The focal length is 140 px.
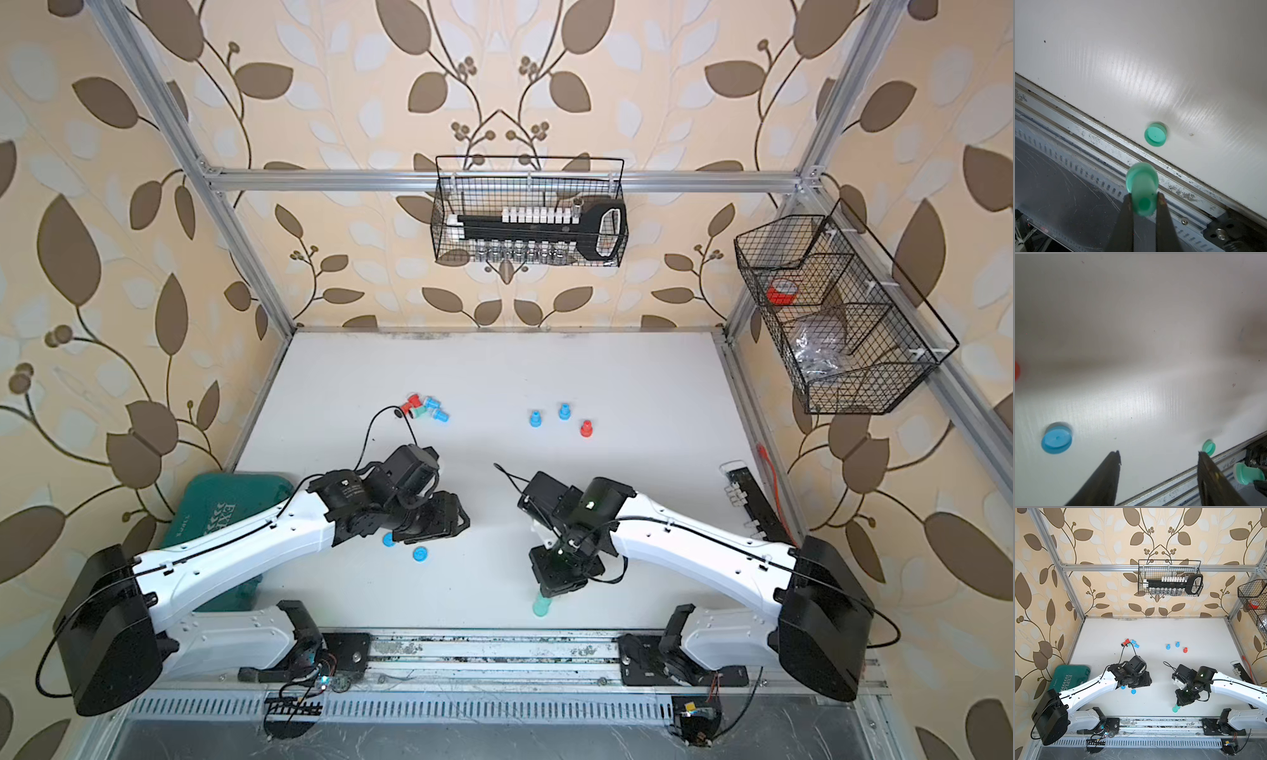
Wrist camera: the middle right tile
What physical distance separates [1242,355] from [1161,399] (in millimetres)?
173

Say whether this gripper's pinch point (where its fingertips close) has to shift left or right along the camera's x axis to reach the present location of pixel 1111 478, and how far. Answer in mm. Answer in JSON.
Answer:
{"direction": "left", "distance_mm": 29}

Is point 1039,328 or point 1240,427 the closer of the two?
point 1039,328

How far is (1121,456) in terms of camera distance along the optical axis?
0.630 feet

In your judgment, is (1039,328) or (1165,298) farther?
(1165,298)

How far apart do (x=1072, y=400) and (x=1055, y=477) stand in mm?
86

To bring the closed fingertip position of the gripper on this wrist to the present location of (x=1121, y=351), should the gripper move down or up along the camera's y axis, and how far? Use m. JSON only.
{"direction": "up", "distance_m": 0.080}

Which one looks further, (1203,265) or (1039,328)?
(1203,265)

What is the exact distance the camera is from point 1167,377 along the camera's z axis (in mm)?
190

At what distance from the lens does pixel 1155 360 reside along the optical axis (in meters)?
0.179

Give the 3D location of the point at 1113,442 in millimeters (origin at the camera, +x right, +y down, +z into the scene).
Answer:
(-34, 74, 183)

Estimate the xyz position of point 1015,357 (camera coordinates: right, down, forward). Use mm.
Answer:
(-106, -18, 135)

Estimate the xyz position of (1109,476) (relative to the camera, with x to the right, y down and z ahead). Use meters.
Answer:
(-0.017, 0.050, 0.080)

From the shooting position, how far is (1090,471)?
0.181m

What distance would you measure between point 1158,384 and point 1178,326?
0.076 m

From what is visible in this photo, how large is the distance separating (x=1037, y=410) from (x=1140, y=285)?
0.160 metres

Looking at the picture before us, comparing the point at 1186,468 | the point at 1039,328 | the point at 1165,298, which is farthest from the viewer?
the point at 1186,468

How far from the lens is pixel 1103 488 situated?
2.84 inches

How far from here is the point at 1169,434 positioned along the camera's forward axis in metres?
0.213

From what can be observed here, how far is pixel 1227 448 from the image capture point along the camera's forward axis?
10.84 inches

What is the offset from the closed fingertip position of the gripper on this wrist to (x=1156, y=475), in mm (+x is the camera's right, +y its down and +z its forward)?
(13, 91, 127)

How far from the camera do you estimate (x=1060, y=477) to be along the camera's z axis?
0.171m

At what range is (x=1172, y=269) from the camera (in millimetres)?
162

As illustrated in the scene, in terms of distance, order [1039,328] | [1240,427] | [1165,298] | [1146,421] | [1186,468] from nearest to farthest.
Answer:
[1039,328] → [1165,298] → [1146,421] → [1186,468] → [1240,427]

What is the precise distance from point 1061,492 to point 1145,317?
212 millimetres

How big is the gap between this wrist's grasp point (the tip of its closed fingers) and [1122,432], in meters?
0.098

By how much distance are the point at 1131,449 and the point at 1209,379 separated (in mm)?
154
